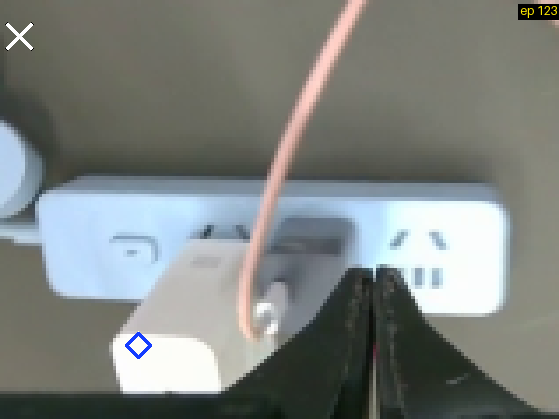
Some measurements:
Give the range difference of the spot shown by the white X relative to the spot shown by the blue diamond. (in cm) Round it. About 7 cm
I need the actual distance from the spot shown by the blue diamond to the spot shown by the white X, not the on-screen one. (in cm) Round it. About 14 cm
